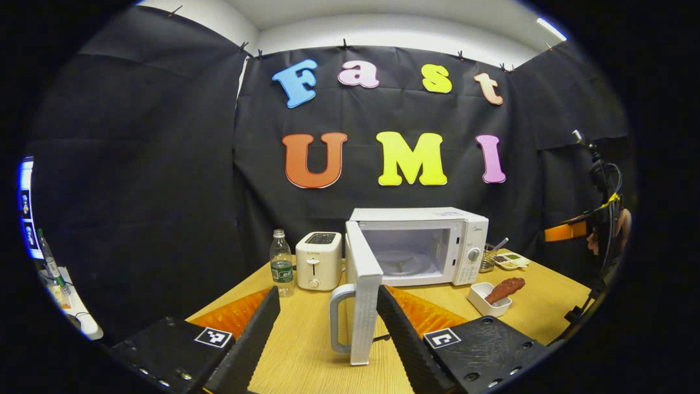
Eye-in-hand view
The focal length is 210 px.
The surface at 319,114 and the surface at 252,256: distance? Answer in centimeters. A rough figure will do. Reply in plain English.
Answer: 87cm
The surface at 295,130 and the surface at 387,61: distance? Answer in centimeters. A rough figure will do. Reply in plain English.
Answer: 69cm
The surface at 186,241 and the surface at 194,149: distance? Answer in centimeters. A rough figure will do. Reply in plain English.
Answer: 43cm
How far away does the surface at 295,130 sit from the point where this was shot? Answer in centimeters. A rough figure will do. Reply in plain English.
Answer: Depth: 92cm.
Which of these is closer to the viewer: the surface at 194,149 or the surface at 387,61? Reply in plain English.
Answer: Pretty sure it's the surface at 194,149.
